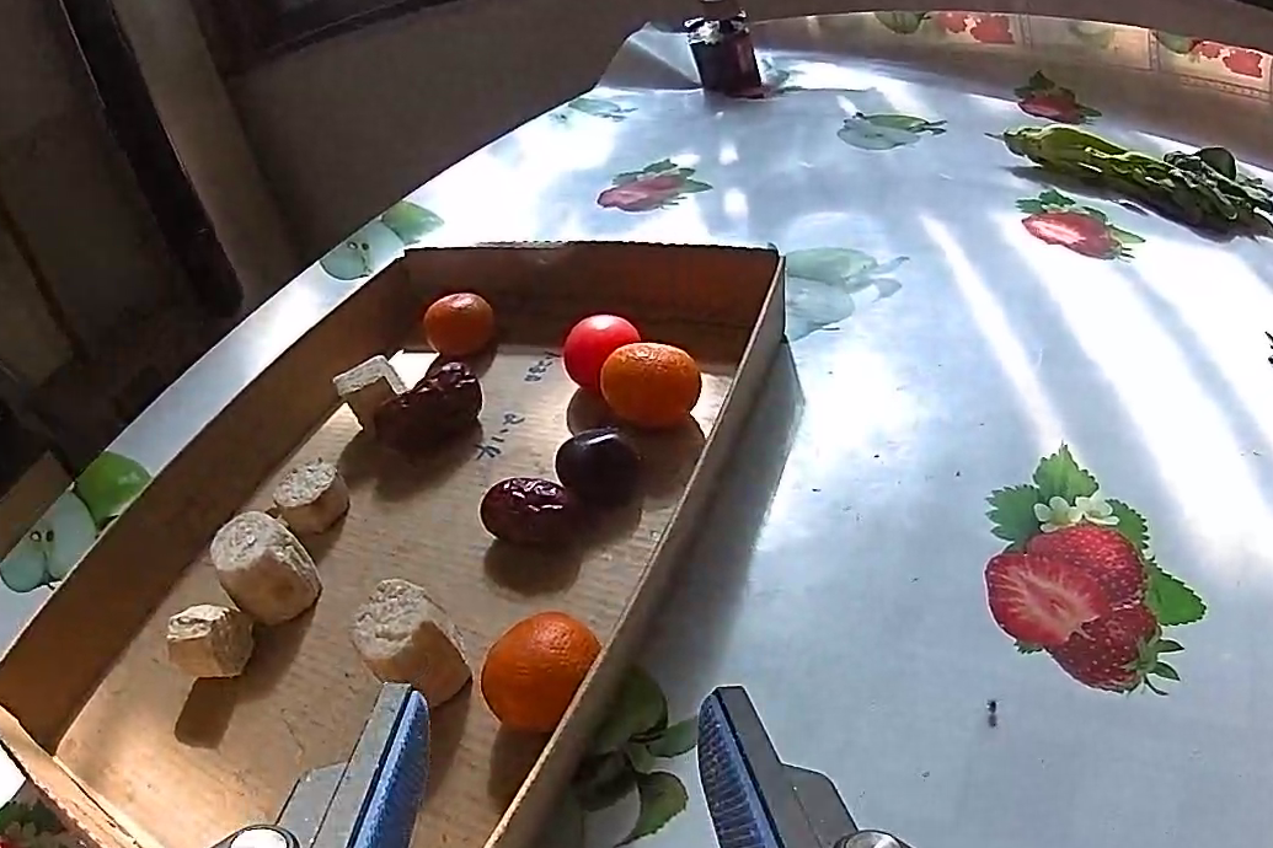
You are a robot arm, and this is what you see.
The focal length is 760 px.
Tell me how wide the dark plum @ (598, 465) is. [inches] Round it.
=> I'd put it at 1 in.
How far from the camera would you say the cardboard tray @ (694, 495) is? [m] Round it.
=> 0.21 m or so.
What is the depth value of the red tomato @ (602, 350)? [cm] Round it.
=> It's 28 cm away.
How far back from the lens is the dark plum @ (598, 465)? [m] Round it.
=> It's about 0.24 m away.
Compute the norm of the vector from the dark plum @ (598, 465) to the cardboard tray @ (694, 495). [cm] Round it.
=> Around 4 cm.
